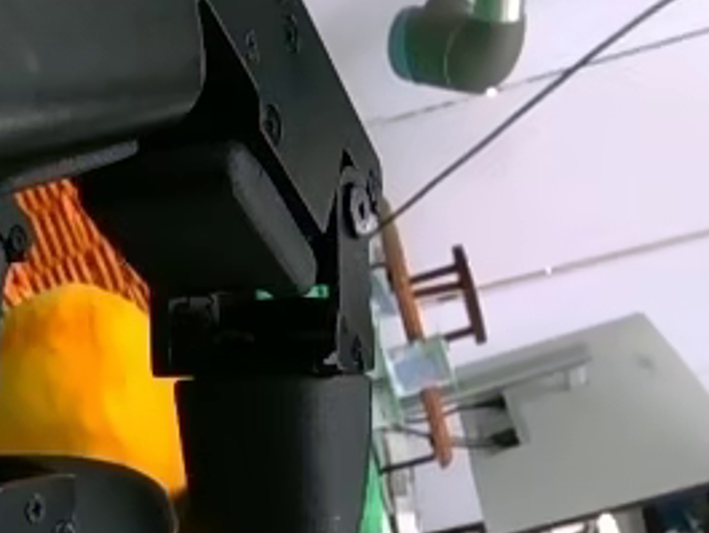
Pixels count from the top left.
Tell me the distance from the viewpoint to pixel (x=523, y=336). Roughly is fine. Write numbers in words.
two hundred twenty-three centimetres
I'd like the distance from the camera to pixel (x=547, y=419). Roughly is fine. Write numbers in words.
one hundred sixty-two centimetres
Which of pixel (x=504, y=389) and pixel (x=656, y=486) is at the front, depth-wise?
pixel (x=656, y=486)
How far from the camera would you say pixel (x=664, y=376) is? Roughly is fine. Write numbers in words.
one hundred sixty-three centimetres
